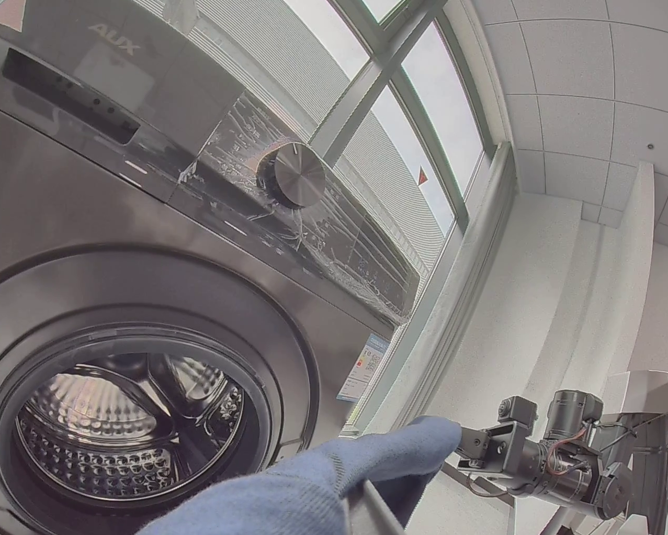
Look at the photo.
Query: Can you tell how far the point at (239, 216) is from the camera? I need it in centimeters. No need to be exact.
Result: 22
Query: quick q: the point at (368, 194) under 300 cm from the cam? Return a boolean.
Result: True
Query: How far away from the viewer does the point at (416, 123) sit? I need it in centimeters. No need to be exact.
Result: 149
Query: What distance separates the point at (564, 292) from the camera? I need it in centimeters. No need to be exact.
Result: 201
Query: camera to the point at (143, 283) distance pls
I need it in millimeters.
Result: 185
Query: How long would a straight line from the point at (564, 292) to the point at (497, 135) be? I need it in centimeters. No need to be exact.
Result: 149
